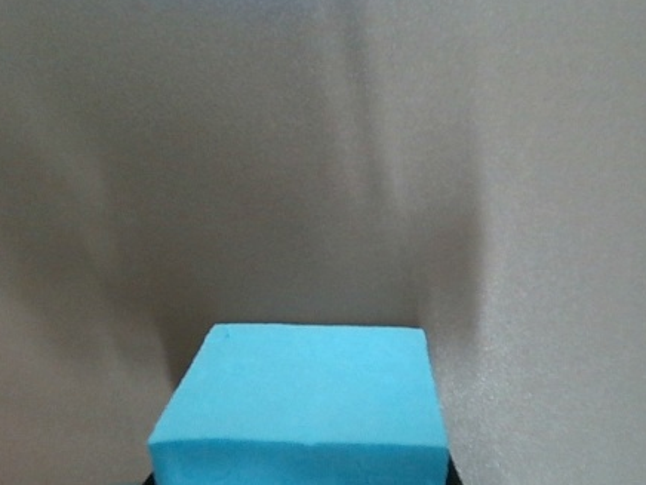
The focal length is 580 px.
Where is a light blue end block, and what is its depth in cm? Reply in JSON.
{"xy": [297, 444], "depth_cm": 10.9}
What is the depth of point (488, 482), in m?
0.18
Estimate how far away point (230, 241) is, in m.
0.16
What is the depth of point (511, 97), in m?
0.15
